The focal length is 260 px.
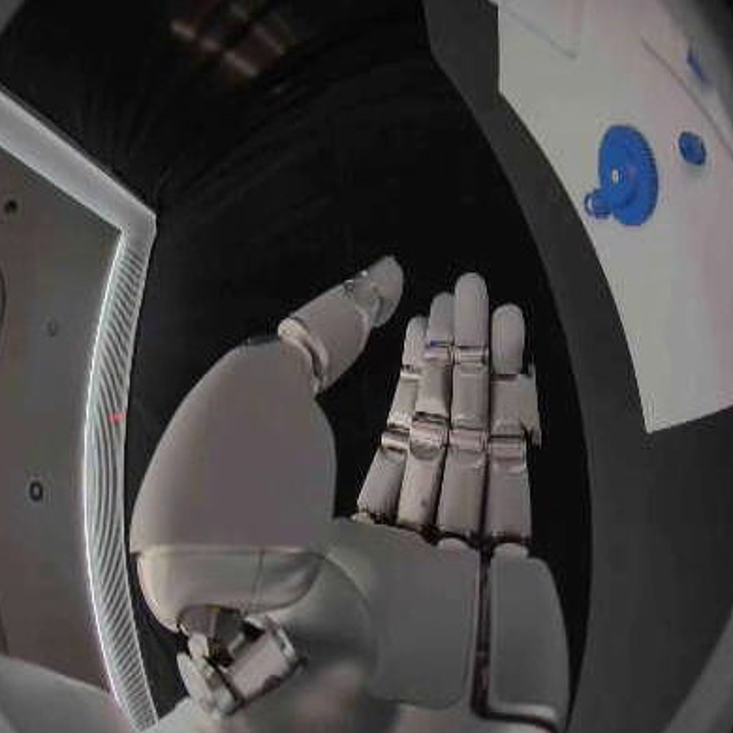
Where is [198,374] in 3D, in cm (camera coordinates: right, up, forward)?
(-66.5, -2.3, 88.0)

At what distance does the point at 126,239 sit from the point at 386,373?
1.69m

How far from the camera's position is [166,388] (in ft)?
3.11

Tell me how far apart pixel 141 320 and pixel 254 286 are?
0.92 m

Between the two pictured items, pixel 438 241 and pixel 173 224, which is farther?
pixel 173 224

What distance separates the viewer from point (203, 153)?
1072 millimetres

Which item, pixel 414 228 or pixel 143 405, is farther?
pixel 143 405

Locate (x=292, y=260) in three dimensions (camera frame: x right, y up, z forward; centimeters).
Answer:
(-24.9, 29.1, 82.0)

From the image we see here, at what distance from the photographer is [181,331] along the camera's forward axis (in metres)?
0.96

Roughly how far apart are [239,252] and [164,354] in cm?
56.1

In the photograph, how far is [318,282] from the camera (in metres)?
0.77

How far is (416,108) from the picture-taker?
30.60 inches

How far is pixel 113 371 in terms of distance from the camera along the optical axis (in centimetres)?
98.1

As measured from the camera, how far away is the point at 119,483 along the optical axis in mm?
919

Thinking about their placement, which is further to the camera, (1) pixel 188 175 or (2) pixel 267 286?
(1) pixel 188 175

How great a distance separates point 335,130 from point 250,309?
67.0cm

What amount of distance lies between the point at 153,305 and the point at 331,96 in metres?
1.25

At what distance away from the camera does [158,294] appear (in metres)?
1.08

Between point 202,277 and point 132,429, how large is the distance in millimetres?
802

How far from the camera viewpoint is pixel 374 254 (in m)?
0.73

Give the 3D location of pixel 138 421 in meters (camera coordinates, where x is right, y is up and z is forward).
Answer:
(-1.193, -0.229, 0.998)
